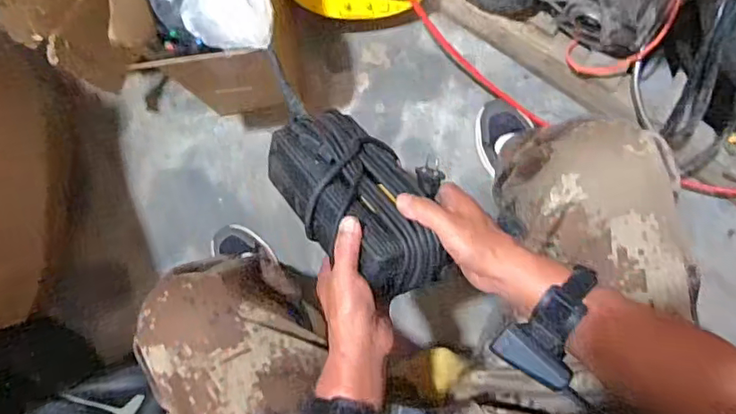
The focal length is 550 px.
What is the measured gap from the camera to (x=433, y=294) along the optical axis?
0.96m

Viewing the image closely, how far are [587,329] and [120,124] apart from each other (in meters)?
0.90

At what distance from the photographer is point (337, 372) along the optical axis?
1.577 ft

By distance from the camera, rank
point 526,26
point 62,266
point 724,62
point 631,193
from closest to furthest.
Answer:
1. point 631,193
2. point 724,62
3. point 526,26
4. point 62,266

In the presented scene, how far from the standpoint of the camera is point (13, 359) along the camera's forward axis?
3.098ft

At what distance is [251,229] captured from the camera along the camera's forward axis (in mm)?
989

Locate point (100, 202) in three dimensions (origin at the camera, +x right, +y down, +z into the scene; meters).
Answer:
(-0.505, -0.008, 1.030)

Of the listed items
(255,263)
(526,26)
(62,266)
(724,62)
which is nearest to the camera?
(255,263)

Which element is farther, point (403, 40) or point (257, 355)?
point (403, 40)

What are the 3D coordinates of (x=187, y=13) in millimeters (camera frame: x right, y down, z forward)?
(-232, -248, 699)

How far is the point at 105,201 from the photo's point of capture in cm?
103.4

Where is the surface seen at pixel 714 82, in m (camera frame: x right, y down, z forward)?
(0.440, -0.158, 0.693)

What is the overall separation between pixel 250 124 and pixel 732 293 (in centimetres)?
90.4

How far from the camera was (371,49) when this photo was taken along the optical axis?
100.1 cm

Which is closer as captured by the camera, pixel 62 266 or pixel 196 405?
pixel 196 405

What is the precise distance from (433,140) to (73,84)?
25.73 inches

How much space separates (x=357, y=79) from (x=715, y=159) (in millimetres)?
611

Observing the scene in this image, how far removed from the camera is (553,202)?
0.51m

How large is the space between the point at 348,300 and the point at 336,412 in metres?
0.10

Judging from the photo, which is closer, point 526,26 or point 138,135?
point 526,26

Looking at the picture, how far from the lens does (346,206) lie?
1.711 ft

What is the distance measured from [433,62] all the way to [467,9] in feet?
0.36

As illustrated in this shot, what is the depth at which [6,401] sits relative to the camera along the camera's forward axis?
3.036ft
